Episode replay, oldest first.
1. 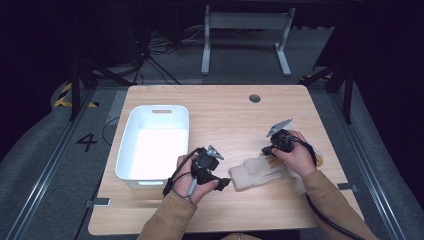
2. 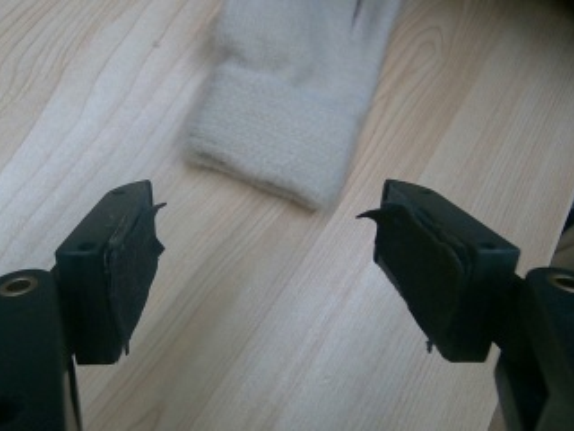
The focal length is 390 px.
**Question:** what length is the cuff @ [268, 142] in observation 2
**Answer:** about 8.0 centimeters

